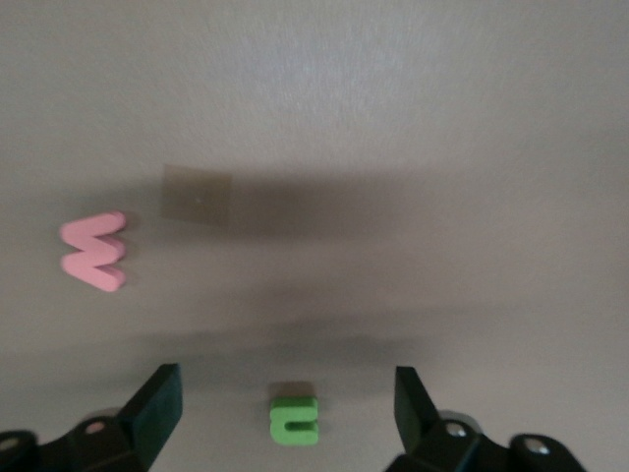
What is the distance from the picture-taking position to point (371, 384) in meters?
0.193

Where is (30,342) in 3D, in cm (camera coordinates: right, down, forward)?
(-14.0, 5.1, 18.4)

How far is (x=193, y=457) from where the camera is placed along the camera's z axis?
203 millimetres

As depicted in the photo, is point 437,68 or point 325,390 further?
point 325,390

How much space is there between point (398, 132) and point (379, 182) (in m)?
0.023

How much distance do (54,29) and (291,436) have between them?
208 millimetres

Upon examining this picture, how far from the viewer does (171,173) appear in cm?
16.6

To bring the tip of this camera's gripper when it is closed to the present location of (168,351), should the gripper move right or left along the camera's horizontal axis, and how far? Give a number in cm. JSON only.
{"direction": "left", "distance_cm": 6.2}

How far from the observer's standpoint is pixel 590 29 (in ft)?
0.508

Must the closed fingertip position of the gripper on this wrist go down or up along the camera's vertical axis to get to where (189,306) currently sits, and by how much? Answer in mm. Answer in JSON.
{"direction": "up", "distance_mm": 27}

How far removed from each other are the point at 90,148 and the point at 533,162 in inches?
7.61

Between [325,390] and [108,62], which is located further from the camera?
[325,390]

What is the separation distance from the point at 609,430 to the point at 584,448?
1.7 cm

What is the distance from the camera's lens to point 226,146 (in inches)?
6.43

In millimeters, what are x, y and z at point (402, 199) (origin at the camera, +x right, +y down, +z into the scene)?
(38, -17, 170)

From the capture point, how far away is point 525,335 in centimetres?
18.8

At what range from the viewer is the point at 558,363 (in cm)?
19.2

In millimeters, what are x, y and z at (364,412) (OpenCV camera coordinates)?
(25, 91, 198)

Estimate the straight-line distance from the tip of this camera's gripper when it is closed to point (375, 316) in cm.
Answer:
4.9

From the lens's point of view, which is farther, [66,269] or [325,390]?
[325,390]

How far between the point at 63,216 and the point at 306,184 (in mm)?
110

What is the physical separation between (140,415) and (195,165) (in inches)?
3.90

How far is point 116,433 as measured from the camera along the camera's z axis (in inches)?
4.13

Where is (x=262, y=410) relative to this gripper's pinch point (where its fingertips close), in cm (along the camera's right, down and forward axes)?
(-1.7, 3.0, 3.2)

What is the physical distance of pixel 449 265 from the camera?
0.178m
